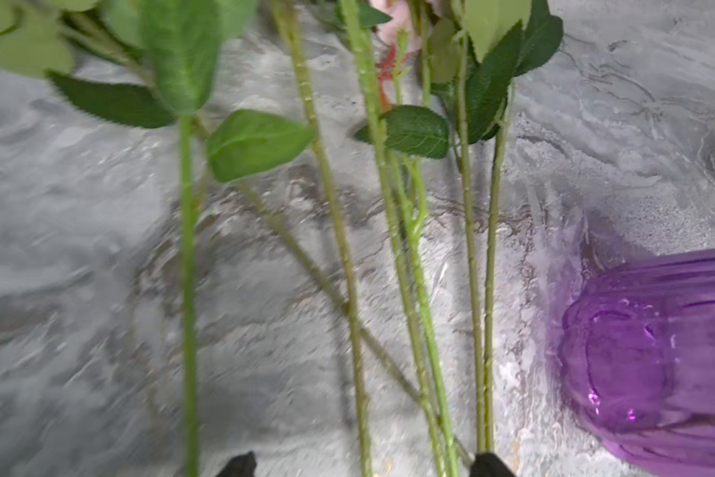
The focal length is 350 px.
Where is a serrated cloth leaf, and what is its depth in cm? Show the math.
Location: (256, 142)
Opposite edges: (207, 153), (305, 125)
Size in pixels = sqrt((305 - 207)^2 + (153 - 125)^2) = 102 px
True size ≈ 4.3 cm
Distance from the camera = focal length * true size / size in pixels = 350 * 4.3 / 102 = 14.8 cm
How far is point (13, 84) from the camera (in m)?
0.166
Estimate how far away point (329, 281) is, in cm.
18.2
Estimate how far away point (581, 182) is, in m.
0.236
